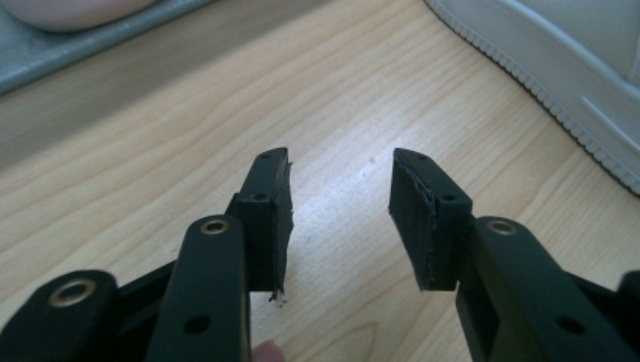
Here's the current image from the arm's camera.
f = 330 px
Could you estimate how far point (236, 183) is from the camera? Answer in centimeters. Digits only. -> 14.9
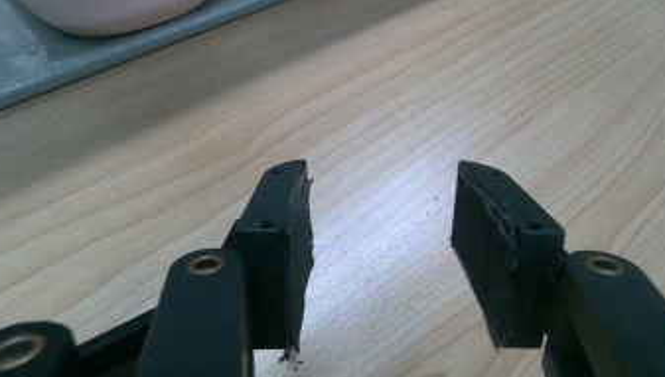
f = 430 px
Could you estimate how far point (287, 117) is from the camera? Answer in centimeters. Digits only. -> 20.4
